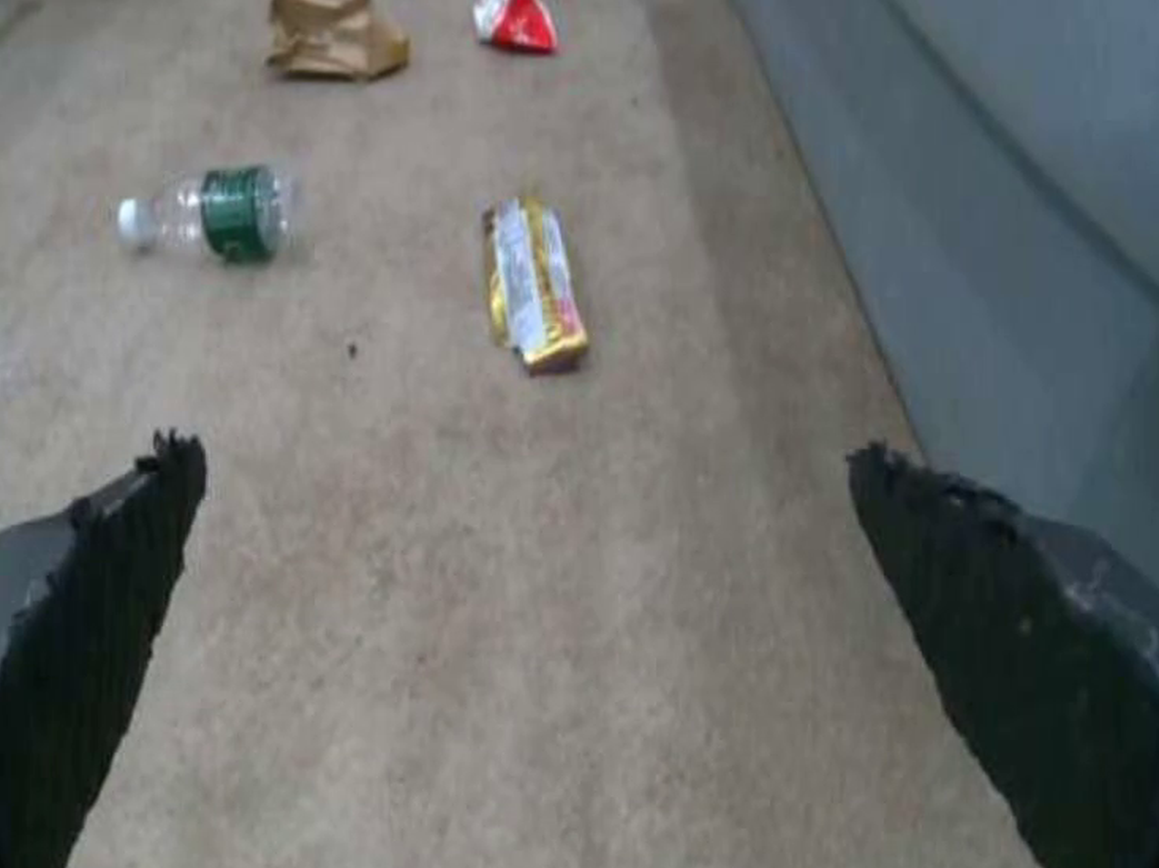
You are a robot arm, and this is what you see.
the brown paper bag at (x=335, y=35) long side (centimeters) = 17.0
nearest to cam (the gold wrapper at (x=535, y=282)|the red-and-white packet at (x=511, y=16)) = gold wrapper
